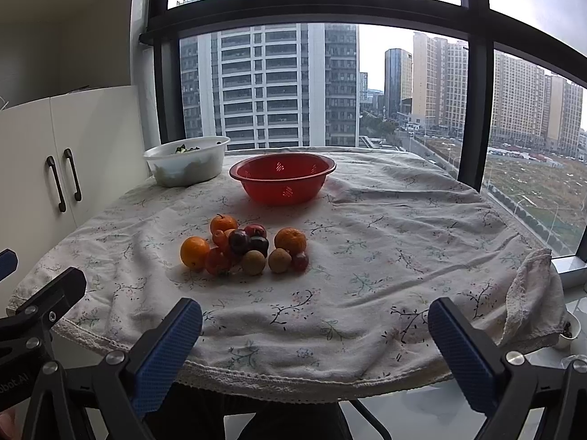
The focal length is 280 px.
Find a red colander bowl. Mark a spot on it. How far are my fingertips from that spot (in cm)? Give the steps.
Where the fingertips would meet: at (317, 294), depth ≈ 12.9 cm
Red colander bowl: at (284, 187), depth ≈ 44.1 cm
Forward = object depth - fingertip depth = 44.1 - 12.9 = 31.2 cm
Right of the fingertips ≈ -5.0 cm
Down from the fingertips ≈ -8.7 cm
Total distance = √(forward² + right² + down²) = √(31.2² + (-5.0)² + (-8.7)²) = 32.8 cm
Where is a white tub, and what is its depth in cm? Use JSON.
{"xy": [174, 170], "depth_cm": 55.6}
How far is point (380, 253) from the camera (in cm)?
34.3
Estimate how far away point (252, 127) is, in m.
1.000
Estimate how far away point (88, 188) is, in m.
0.527
